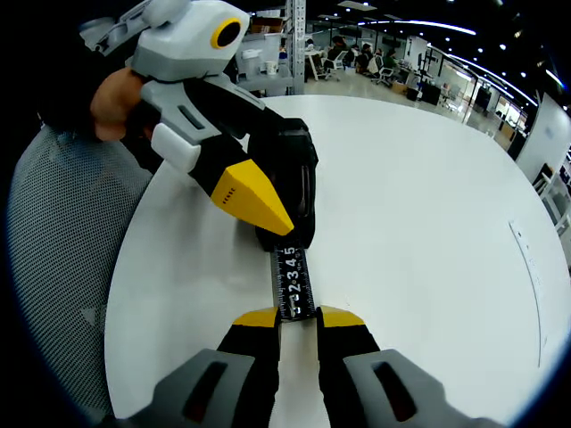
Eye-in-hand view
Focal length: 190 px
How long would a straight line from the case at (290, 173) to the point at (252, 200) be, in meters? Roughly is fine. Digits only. 0.03
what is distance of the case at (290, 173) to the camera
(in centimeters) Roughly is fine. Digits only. 11
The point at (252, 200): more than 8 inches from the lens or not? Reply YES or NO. NO
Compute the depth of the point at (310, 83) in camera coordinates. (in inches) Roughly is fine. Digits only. 115
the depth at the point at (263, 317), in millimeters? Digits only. 91
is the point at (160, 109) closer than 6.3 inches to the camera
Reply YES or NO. YES
